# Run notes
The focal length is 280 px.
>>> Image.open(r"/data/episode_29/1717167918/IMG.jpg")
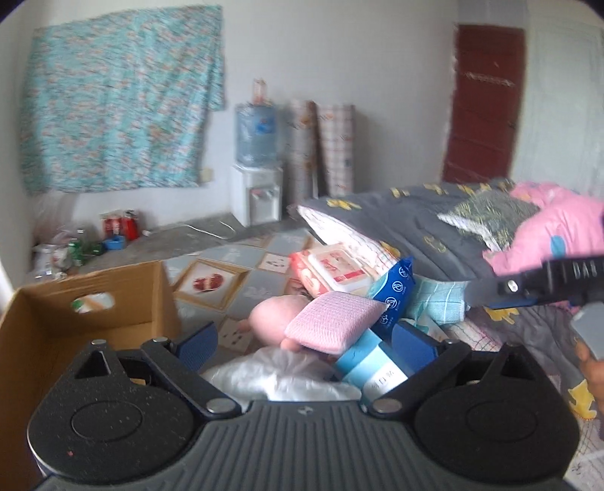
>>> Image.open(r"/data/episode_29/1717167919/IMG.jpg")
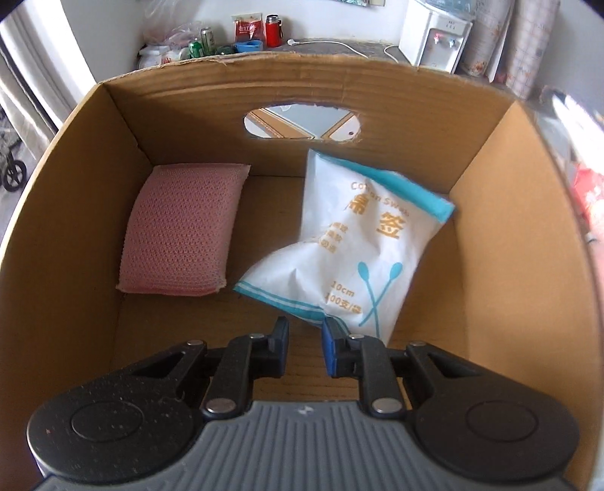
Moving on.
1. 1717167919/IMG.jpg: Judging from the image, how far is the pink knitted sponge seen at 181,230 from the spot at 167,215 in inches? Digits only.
0.7
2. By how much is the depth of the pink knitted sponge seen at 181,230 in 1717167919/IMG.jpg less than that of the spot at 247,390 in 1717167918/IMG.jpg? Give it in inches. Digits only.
2.1
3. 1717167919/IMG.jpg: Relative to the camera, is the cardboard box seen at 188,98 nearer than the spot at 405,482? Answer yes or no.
No
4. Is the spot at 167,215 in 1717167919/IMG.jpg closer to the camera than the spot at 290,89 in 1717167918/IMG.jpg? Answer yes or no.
Yes
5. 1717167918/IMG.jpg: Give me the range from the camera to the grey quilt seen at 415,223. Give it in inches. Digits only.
26.7
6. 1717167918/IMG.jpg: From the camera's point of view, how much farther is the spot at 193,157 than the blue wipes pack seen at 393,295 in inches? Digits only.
50.0
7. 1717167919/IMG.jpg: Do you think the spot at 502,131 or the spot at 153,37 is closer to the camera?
spot at 502,131
